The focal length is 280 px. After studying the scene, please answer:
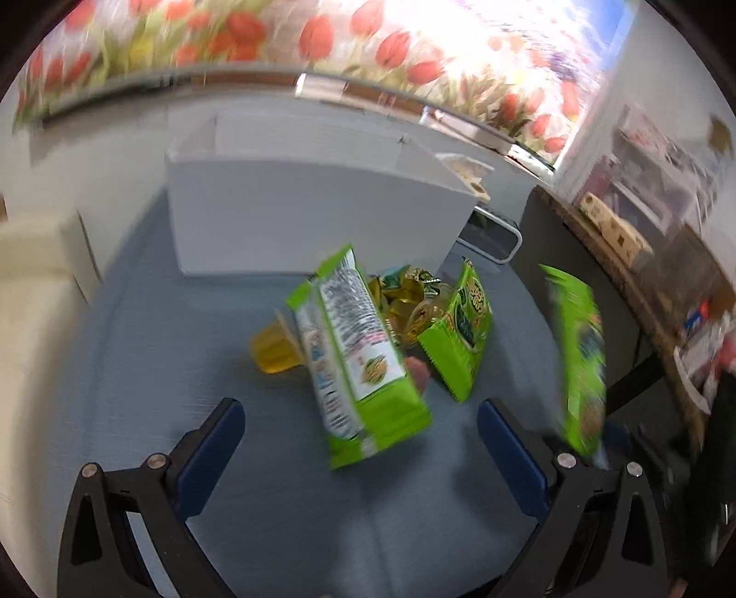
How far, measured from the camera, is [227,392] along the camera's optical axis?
184 millimetres

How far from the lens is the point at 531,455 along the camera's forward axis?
6.8cm

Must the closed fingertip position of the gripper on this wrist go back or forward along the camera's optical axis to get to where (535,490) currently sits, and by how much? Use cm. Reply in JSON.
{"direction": "back", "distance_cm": 7.1}

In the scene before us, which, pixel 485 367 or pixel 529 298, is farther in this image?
pixel 529 298

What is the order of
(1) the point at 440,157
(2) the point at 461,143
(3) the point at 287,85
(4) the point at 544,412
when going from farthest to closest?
(2) the point at 461,143 → (3) the point at 287,85 → (1) the point at 440,157 → (4) the point at 544,412

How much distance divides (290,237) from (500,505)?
30.0 cm

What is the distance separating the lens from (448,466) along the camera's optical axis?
195 mm

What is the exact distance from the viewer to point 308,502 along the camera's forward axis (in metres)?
0.15

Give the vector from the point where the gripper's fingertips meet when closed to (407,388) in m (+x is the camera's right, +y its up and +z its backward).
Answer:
(0.025, -0.005, -0.023)

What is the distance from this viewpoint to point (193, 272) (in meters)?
0.24

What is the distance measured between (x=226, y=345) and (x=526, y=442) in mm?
210

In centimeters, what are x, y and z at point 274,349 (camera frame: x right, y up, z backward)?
(-6.2, -2.2, -19.0)

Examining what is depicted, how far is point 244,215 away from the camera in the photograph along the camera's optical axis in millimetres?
208

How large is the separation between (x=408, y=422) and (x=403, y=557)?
107 mm

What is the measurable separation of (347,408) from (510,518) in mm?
178

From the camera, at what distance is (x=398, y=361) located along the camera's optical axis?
0.17m

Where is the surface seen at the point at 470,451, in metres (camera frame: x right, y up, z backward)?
(0.090, -0.113, -0.208)

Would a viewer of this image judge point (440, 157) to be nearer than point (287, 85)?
Yes

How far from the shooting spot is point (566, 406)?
0.13 metres

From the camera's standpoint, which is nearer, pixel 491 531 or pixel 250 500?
pixel 250 500

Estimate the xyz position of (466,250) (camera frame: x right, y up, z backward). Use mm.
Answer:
(165, 107, -422)

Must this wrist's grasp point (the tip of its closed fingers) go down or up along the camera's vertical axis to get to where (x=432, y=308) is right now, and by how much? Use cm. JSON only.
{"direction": "up", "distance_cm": 4.3}

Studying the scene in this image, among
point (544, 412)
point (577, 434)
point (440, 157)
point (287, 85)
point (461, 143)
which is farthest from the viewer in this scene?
point (461, 143)

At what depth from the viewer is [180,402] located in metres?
0.17

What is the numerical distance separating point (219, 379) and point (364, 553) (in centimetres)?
16.1

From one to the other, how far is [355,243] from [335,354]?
0.12 metres

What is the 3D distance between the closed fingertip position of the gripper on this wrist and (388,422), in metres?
0.04
